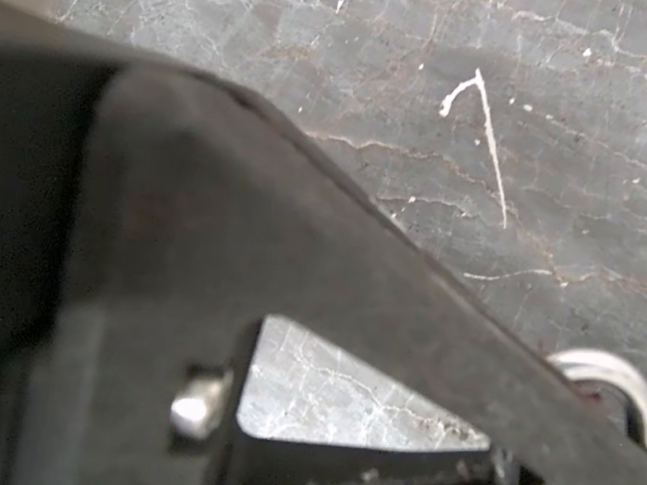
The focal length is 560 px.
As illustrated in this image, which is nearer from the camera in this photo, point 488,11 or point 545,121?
point 545,121

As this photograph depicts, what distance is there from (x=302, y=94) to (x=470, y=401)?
0.21 m

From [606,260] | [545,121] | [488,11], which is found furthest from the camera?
[488,11]

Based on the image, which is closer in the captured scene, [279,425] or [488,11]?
[279,425]

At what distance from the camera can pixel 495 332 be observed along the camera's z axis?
0.06 m

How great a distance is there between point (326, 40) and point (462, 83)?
6.8 centimetres

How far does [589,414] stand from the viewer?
65 millimetres

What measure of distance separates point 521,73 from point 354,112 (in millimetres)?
73

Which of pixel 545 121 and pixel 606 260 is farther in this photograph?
pixel 545 121

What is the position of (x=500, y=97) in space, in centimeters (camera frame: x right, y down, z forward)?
(7.4, -5.7, 22.8)

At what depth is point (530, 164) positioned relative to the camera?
21.2 centimetres

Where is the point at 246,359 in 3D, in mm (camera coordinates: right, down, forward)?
(-7, 11, 57)

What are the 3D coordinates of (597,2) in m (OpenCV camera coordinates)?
(0.118, -0.097, 0.229)

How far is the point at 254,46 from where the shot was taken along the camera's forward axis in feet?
0.91

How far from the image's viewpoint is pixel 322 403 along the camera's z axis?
204mm

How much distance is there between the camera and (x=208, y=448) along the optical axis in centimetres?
5.6

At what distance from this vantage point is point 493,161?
0.22 metres

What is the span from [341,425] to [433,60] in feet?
0.49

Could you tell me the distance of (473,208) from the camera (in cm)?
21.3

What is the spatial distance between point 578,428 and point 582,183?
16.0cm

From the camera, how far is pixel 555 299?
190 millimetres

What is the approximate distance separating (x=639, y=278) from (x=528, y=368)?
0.494 feet

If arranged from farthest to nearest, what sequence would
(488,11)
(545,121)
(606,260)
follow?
(488,11) → (545,121) → (606,260)
